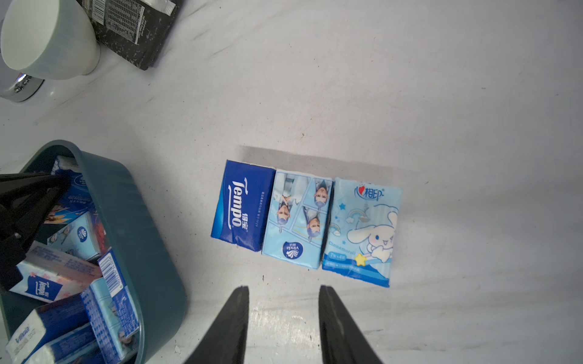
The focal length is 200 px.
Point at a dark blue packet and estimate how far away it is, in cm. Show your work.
Location: (240, 223)
Opposite edges: (218, 201), (268, 210)
Apparent size = √((268 - 218)² + (210 - 201)²) = 51 px
True size ≈ 5.0 cm
Depth = focal length · true size / apparent size = 200 · 5.0 / 51 = 19.6 cm
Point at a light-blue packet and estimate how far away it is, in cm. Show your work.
Location: (367, 205)
Opposite edges: (328, 227), (393, 237)
Apparent size = √((393 - 328)² + (237 - 227)²) = 66 px
True size ≈ 4.8 cm
Depth = focal length · true size / apparent size = 200 · 4.8 / 66 = 14.5 cm
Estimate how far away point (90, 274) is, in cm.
23.6
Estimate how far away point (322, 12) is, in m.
0.219
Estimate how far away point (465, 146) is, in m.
0.171
